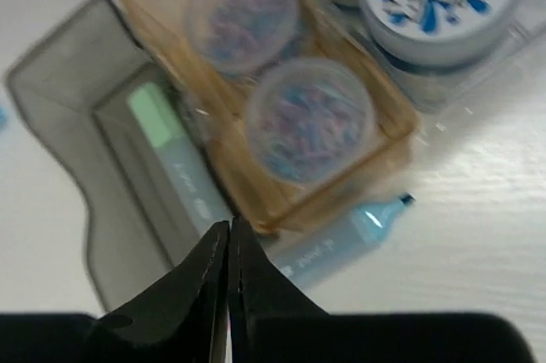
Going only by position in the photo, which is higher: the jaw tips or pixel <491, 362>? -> The jaw tips.
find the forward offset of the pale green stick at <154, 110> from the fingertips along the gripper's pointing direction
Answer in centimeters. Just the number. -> 13
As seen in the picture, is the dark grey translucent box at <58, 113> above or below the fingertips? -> Above.
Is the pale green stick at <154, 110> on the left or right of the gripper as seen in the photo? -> left
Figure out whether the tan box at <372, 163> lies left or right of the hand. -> right
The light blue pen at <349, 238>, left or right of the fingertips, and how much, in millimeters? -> 57 to the right
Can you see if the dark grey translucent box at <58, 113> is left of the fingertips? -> Yes.
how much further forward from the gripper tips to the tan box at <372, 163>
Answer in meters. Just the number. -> 0.05
